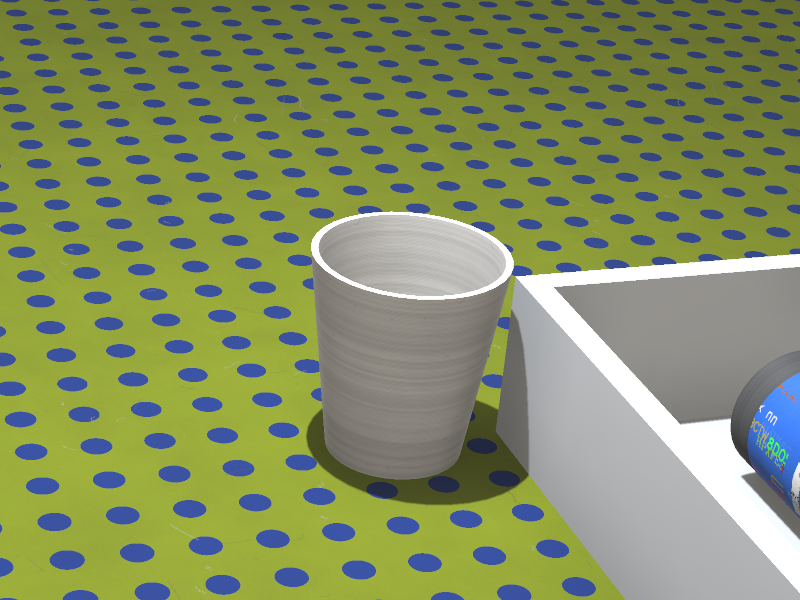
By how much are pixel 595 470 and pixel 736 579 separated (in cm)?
11.0

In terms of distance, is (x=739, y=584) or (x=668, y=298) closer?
(x=739, y=584)

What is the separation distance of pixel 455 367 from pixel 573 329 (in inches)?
1.96

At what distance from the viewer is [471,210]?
1125 millimetres

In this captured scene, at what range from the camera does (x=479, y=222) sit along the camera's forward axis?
3.647 feet

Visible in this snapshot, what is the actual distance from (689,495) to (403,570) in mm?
123

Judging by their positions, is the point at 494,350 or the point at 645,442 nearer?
the point at 645,442

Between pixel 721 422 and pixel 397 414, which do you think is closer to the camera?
pixel 397 414

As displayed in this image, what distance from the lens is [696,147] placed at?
1.24 meters

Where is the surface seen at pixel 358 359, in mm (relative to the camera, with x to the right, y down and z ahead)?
(-17, 24, 842)

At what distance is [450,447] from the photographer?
87.3cm

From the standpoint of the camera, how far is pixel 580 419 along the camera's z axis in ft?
2.73

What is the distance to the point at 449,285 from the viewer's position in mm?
894

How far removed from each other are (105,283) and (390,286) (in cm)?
17.4

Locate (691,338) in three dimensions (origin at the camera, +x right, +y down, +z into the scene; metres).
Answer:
(0.127, 0.017, 0.912)

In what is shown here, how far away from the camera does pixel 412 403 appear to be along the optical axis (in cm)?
84.8

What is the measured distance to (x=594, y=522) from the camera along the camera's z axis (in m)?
0.83

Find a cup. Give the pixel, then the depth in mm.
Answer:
(402, 343), 831 mm
